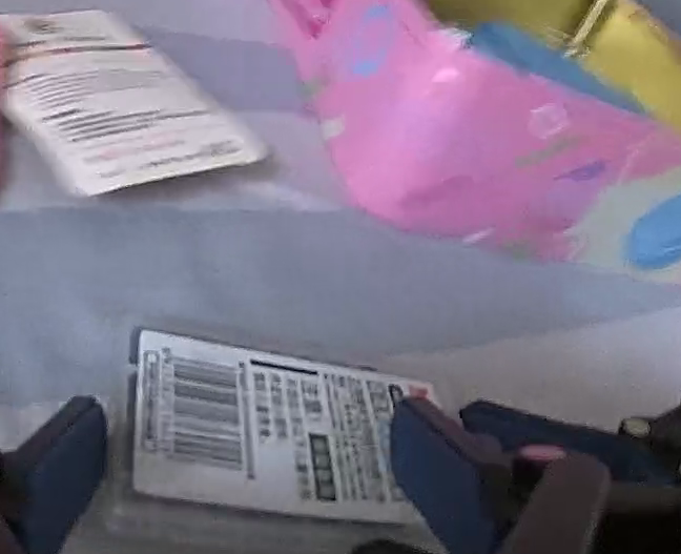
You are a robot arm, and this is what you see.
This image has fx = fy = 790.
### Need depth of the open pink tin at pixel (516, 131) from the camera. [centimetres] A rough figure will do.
I'd estimate 26 centimetres.

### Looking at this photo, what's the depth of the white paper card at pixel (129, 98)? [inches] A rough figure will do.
9 inches, roughly.

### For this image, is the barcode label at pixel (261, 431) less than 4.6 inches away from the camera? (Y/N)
N

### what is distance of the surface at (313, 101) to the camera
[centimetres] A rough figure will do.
About 32 centimetres from the camera.

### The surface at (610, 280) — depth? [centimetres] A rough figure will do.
That's 32 centimetres.

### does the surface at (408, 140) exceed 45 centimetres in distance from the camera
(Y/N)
N

